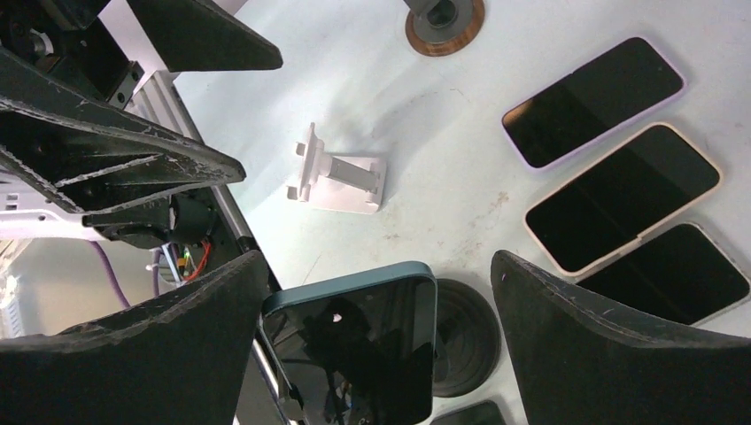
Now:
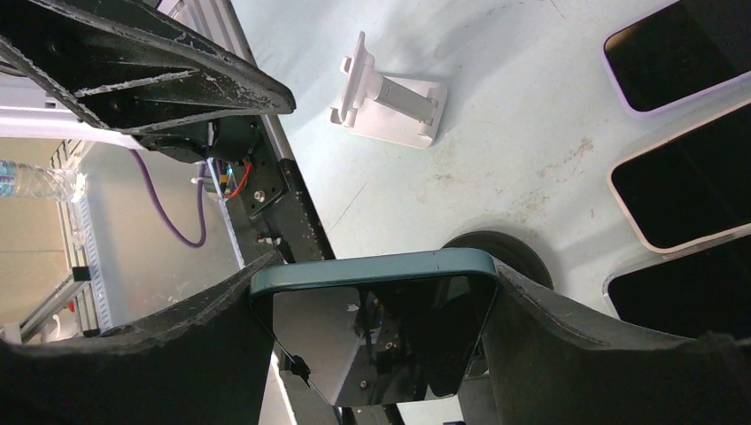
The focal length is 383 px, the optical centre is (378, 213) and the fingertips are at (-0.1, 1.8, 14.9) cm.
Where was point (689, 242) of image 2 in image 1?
[591, 264]
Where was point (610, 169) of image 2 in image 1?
[524, 215]
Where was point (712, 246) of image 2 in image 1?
[607, 265]
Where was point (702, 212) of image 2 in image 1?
[595, 239]
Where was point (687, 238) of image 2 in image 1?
[589, 261]
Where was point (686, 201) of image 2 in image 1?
[583, 232]
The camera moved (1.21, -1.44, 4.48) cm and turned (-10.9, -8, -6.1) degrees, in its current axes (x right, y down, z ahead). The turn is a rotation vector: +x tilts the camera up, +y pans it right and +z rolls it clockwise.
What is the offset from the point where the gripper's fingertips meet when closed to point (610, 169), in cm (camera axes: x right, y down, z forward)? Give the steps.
Match in image 1: (524, 215)
Lens distortion: small, but the point shifts too little to triangulate reliably
Depth by eye ~ 29.1 cm
Right of the camera ~ 17.8 cm
Down from the camera ~ -3.3 cm
From the fingertips = (right, down, depth) - fingertips = (17.8, -3.3, 29.1) - (-0.1, 1.8, 14.9) = (17.9, -5.1, 14.2) cm
Is that point where the fingertips would close? no
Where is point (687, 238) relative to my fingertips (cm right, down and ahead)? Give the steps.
Match in image 1: (589, 261)
Lens distortion: small, but the point shifts too little to triangulate reliably
Depth by eye ~ 26.4 cm
Right of the camera ~ 21.6 cm
Down from the camera ~ 1.8 cm
From the fingertips = (right, down, depth) - fingertips = (21.6, 1.8, 26.4) - (-0.1, 1.8, 14.9) = (21.7, 0.0, 11.5) cm
Is that point where the fingertips would close? no
